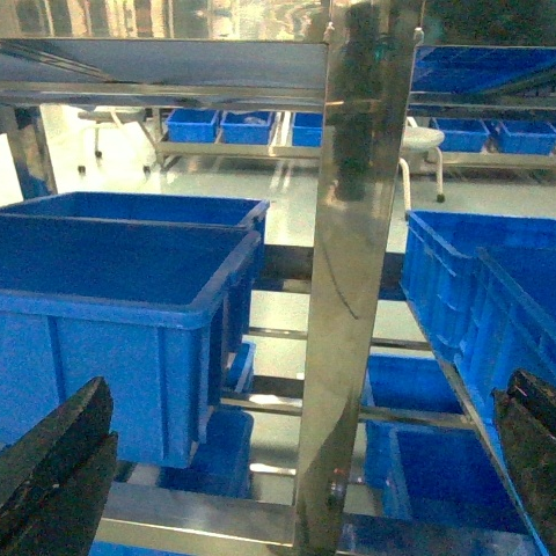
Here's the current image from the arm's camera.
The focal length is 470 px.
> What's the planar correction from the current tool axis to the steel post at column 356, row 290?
Right: 4.2 centimeters and down: 6.4 centimeters
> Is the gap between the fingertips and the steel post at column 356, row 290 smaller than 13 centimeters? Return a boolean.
False
